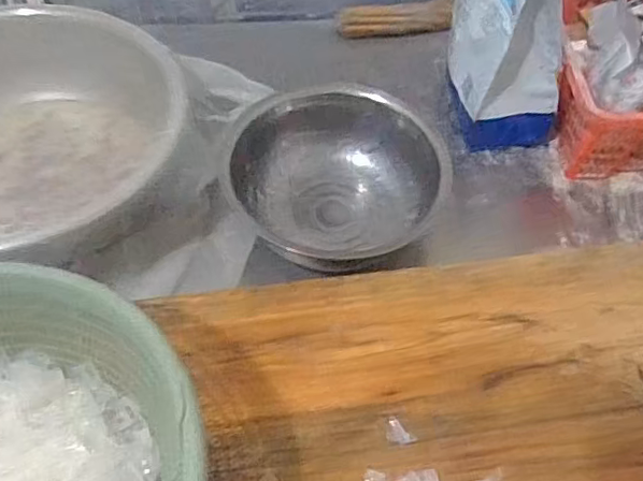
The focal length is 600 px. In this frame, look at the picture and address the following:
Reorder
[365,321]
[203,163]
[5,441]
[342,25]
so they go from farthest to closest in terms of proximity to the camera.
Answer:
[342,25]
[203,163]
[365,321]
[5,441]

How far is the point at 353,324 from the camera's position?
1.898 feet

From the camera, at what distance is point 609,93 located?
2.327ft

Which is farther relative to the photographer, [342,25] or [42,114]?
[342,25]

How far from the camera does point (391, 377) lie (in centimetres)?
55.1

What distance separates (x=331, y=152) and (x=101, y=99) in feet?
0.98

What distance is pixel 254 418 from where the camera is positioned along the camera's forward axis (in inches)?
20.66

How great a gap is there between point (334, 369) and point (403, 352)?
0.07 metres

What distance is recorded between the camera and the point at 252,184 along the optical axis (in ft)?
2.38

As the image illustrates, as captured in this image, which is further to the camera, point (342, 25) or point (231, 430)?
point (342, 25)

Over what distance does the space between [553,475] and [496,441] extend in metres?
0.05

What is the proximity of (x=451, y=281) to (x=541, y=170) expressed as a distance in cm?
29.2

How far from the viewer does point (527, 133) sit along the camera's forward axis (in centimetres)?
83.9

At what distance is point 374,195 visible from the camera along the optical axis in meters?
0.77

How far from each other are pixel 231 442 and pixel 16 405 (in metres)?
0.17

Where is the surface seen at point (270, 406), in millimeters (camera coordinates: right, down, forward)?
(-45, 148, 531)

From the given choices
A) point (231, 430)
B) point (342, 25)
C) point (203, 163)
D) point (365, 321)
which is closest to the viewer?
point (231, 430)

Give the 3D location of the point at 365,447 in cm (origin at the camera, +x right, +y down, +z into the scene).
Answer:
(3.8, 18.0, 51.6)

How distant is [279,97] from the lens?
73.8 centimetres

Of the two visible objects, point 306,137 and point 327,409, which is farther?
point 306,137

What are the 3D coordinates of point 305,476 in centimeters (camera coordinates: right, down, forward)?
(-1.3, 19.9, 50.0)

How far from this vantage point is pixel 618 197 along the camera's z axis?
2.576ft

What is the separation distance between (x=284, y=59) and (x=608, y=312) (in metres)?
0.68
